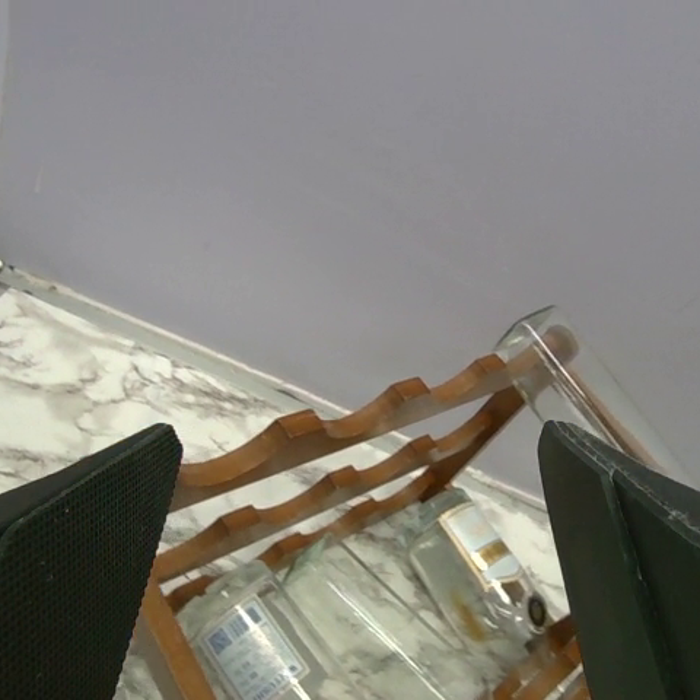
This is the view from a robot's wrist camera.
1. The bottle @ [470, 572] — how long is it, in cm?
approx. 17.8 cm
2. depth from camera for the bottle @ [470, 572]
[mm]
approx. 587 mm
